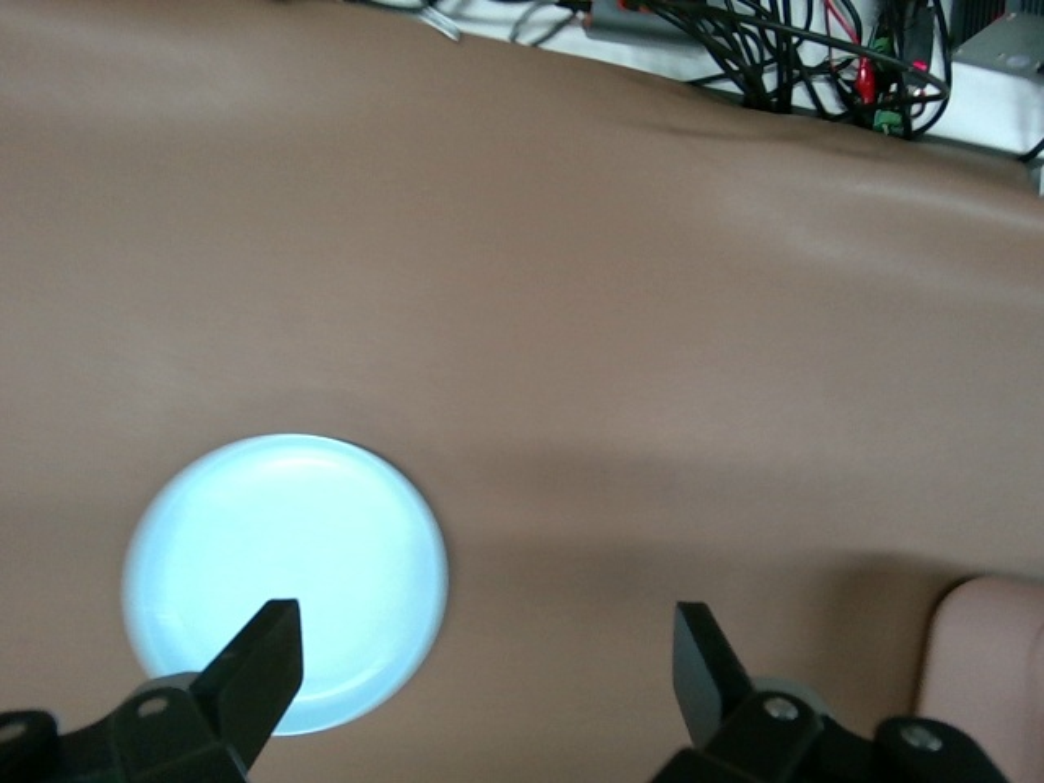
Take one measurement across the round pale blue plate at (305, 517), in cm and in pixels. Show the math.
Actual size ≈ 19.0 cm
Edges: (147, 511), (430, 642)
Apparent size = √((430 - 147)² + (642 - 511)²) = 312 px
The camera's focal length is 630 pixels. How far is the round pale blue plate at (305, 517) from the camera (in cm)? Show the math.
Distance = focal length · actual size / apparent size = 630 · 19.0 / 312 = 38.4 cm
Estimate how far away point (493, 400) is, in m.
0.43
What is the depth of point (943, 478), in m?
0.49
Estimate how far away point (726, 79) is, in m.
0.48
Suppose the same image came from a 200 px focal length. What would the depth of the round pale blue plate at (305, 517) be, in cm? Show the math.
Distance = focal length · actual size / apparent size = 200 · 19.0 / 312 = 12.2 cm
